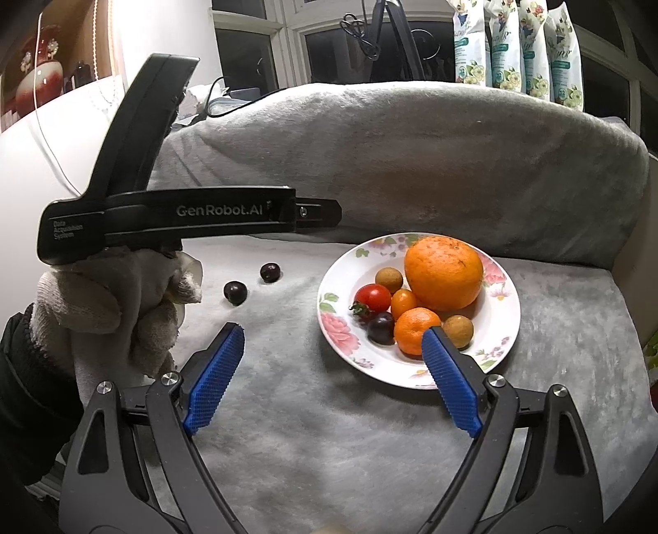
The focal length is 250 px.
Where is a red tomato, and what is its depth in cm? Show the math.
Position in the image: (373, 297)
Opposite edges: (350, 309), (389, 291)
Size in pixels = sqrt((389 - 350)**2 + (309 - 291)**2) = 43 px
Actual size ~ 3.7 cm
Depth = focal length * actual size / size in pixels = 250 * 3.7 / 43 = 21.5 cm
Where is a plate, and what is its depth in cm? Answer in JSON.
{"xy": [494, 314], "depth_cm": 18.3}
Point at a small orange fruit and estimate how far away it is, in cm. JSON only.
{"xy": [410, 329], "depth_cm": 17.6}
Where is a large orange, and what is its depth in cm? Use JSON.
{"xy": [442, 268], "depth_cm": 18.7}
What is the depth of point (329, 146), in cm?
25.3
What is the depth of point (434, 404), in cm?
15.2
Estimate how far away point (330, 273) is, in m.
0.243
